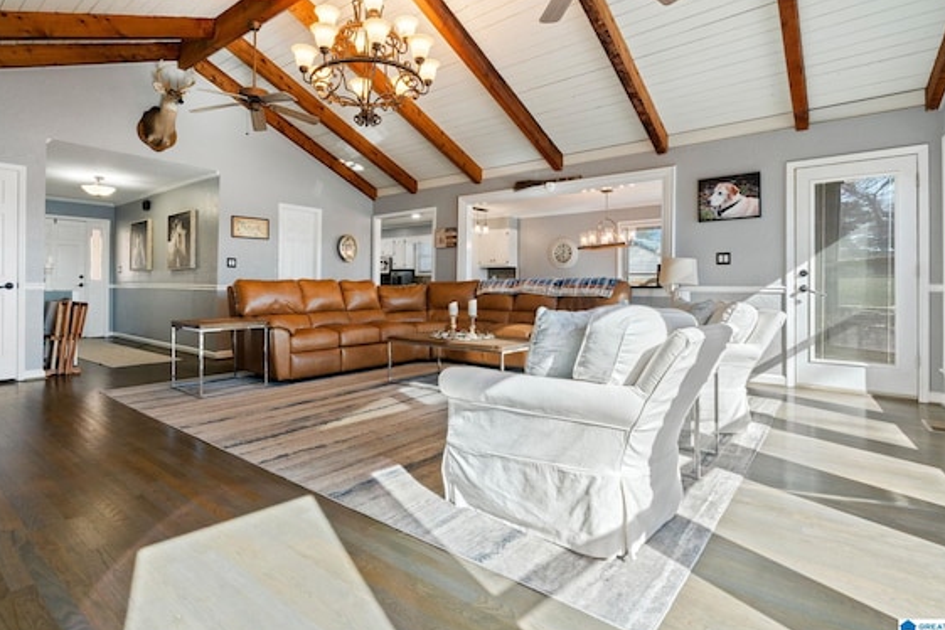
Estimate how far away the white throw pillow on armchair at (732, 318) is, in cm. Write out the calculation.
Opposite edges: (758, 311), (730, 340)
Physical span ≈ 24.6 cm
Apparent span = sqrt((758 - 730)^2 + (340 - 311)^2) = 40 px
Focal length ≈ 510 px
Distance from the camera = focal length * physical span / apparent span = 510 * 24.6 / 40 = 313.6 cm
